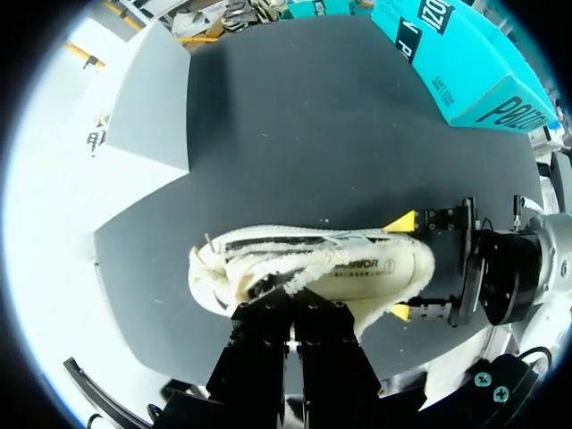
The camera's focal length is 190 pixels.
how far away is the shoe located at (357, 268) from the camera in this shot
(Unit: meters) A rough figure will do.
~0.19 meters
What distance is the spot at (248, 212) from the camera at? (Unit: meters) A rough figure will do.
~0.22 meters
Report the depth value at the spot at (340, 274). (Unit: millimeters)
~188 millimeters
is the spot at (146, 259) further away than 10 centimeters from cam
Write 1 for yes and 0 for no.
1
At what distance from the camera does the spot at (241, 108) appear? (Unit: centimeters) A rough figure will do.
~22 centimeters
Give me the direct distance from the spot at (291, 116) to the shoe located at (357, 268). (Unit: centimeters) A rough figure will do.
~20 centimeters
